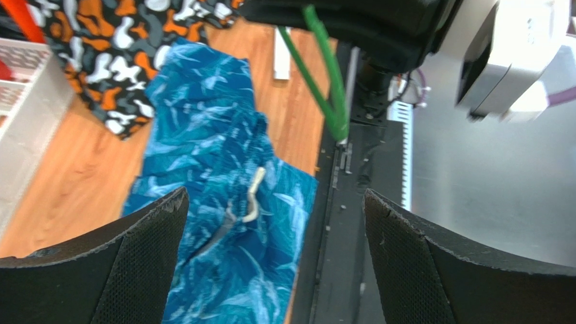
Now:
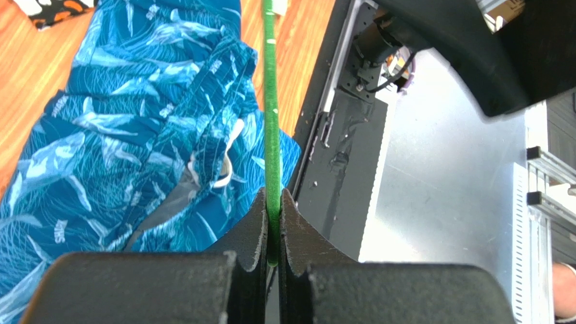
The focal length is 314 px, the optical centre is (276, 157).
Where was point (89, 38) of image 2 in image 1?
[152, 138]
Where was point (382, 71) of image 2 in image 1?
[392, 95]
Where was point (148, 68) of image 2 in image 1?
[190, 147]
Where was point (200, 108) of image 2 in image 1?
[229, 166]
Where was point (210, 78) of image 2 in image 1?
[232, 142]
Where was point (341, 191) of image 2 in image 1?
hidden
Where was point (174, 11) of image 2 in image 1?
[200, 103]
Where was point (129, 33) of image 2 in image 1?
[175, 127]
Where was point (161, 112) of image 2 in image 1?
[202, 175]
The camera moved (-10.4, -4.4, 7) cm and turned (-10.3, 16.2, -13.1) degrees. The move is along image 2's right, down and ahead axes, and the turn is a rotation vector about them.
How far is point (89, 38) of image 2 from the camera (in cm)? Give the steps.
Match in image 1: (152, 138)
Lens distortion: small
Corrected for the turn = (152, 138) rotated by (10.3, -16.2, 13.1) degrees = (43, 26)
Disparity in x = 43 − 89 = -46 px
Pixels from centre = 43 − 276 = -233 px
Depth = (focal length × move right − pixels from centre × move ahead) / disparity = (314 × (-10.4) − (-233) × 7) / (-46) = (-3265.6 − (-1631)) / (-46) = -1634.6 / (-46) = 35.5 cm
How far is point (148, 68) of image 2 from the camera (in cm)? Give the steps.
Match in image 1: (190, 147)
Lens distortion: small
Corrected for the turn = (190, 147) rotated by (10.3, -16.2, 13.1) degrees = (92, 51)
Disparity in x = 92 − 148 = -56 px
Pixels from centre = 92 − 276 = -184 px
Depth = (focal length × move right − pixels from centre × move ahead) / disparity = (314 × (-10.4) − (-184) × 7) / (-56) = (-3265.6 − (-1288)) / (-56) = -1977.6 / (-56) = 35.3 cm
